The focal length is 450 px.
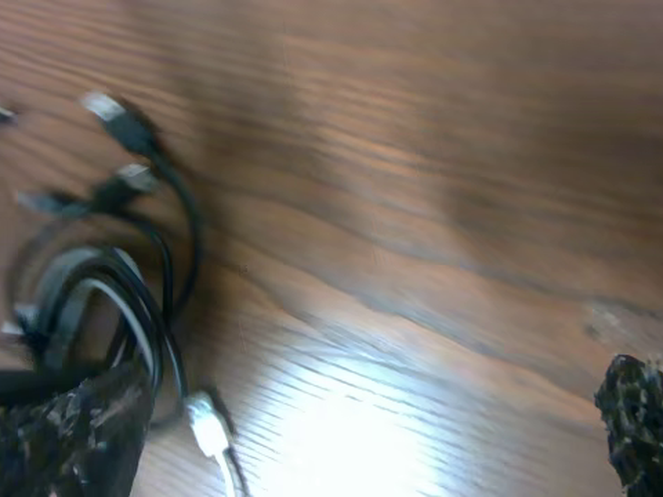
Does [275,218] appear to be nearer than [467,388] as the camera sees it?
No

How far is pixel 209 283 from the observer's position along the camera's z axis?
0.736 feet

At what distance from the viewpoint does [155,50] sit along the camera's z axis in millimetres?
240

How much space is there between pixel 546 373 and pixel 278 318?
116mm

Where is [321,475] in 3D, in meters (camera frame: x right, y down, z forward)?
(-0.004, 0.101, 0.200)

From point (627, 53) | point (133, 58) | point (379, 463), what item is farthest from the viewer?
point (133, 58)

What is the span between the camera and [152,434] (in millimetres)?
93

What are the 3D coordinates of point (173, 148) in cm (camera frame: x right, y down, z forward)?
(-8.0, -5.1, 23.5)

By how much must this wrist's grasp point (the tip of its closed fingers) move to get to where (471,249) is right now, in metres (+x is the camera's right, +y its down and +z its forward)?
(0.049, -0.034, 0.082)

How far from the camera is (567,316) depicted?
6.41 inches

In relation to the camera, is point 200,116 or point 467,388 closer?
point 467,388

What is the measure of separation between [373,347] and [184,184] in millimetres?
125

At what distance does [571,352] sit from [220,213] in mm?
166

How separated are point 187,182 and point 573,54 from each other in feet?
0.60

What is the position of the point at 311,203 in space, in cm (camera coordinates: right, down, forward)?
(-0.9, -2.0, 20.4)

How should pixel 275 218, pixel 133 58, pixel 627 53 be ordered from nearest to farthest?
pixel 627 53, pixel 275 218, pixel 133 58

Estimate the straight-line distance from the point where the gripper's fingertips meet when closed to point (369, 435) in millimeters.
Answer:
108

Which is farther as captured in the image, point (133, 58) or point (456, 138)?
point (133, 58)

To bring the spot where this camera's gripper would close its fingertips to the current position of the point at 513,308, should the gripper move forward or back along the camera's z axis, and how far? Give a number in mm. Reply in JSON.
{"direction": "forward", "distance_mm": 76}

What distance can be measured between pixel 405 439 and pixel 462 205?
10.1 cm

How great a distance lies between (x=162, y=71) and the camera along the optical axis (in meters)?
0.24

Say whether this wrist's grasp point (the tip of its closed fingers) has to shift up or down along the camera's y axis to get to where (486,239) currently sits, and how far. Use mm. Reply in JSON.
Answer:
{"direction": "up", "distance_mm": 38}

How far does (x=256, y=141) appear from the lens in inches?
8.50

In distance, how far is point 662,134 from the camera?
0.15 m

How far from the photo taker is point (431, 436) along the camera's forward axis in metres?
0.18

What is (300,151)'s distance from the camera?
0.679ft

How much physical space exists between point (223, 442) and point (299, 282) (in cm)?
8.8
